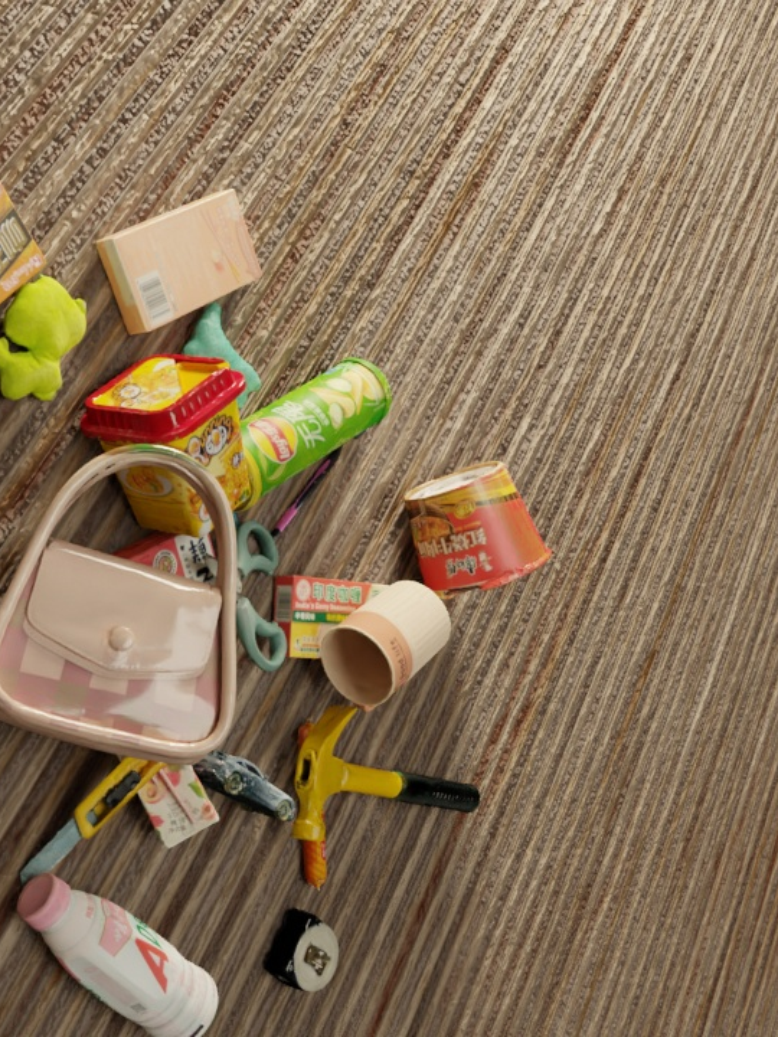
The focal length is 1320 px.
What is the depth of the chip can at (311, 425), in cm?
122.1
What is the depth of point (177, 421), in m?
1.038
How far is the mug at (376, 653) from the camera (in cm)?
126.0
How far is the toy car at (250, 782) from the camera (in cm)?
117.2
